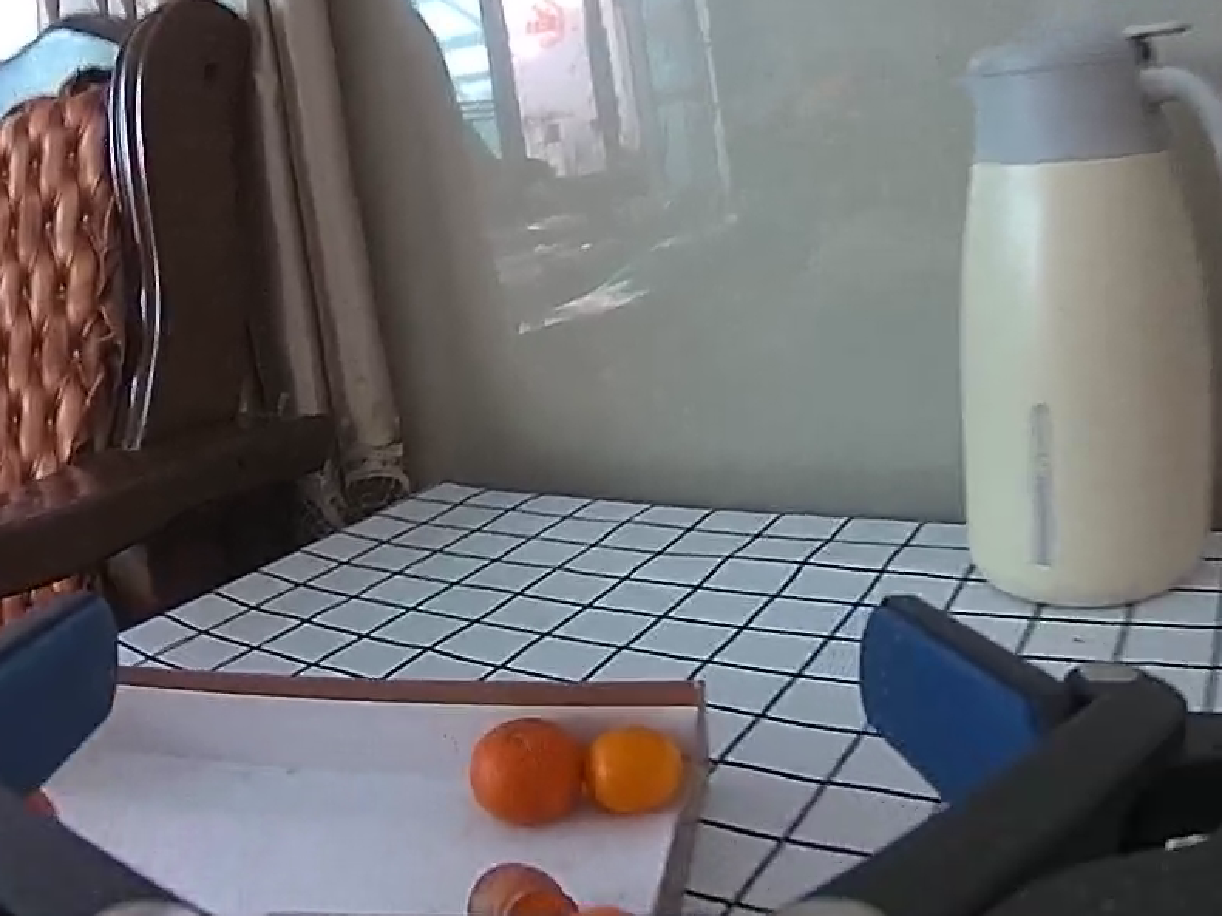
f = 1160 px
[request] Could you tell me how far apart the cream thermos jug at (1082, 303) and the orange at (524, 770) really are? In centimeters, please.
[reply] 31.9cm.
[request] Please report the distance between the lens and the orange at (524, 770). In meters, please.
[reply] 0.405m.
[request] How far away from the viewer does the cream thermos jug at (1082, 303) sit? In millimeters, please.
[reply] 480mm.
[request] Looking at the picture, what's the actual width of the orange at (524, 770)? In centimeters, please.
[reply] 4.2cm.
